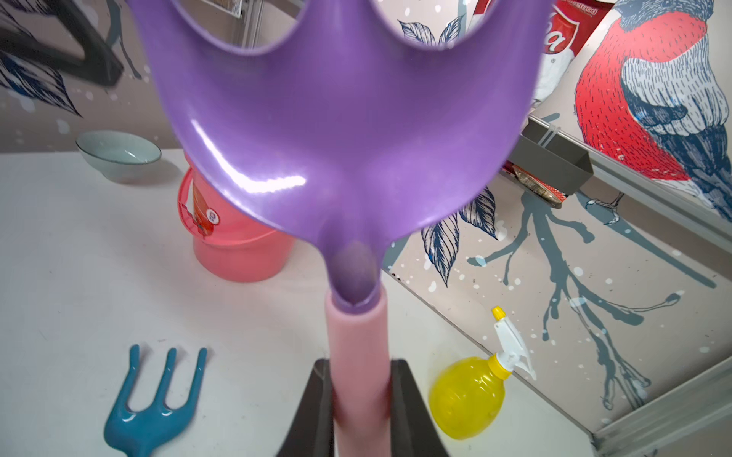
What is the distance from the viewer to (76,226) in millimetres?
385

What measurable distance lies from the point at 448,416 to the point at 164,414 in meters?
0.366

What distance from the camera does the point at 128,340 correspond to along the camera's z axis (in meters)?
0.309

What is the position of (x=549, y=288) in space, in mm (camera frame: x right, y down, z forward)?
(402, 129, 564)

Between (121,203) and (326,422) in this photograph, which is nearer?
(326,422)

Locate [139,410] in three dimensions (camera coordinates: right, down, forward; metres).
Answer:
(-0.238, 0.180, 0.268)

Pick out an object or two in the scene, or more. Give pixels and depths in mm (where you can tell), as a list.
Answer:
- pink handle (358,366)
- round pink plastic bucket (237,253): 389 mm

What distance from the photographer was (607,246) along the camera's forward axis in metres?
0.500

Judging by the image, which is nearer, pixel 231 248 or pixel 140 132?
pixel 231 248

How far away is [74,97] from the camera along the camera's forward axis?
19.83 inches

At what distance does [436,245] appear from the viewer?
645mm

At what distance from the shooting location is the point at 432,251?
65.0cm

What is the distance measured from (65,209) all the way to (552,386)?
3.264ft

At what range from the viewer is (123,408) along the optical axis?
261mm

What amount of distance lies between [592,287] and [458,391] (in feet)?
1.247

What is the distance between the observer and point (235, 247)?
1.203ft

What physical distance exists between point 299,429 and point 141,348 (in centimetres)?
36.5
